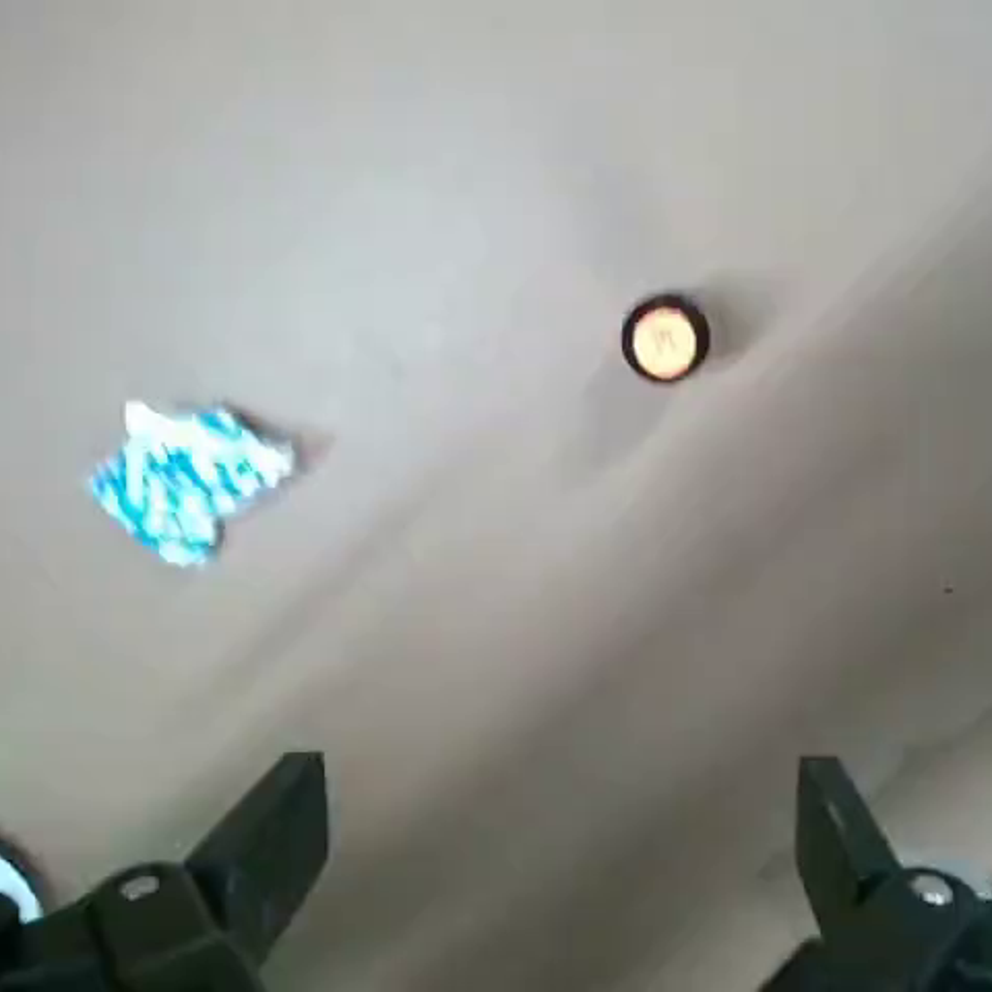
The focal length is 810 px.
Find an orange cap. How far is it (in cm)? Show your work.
Position in the image: (666, 342)
Opposite edges: (624, 359), (705, 318)
Apparent size = sqrt((705 - 624)**2 + (359 - 318)**2) = 91 px
Real size ~ 4.4 cm
Depth = focal length * real size / apparent size = 810 * 4.4 / 91 = 39.2 cm
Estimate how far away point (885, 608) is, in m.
0.50
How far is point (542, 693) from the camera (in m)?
0.53
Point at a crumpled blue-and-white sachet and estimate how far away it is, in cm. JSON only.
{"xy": [182, 476], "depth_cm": 49.6}
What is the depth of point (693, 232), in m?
0.45
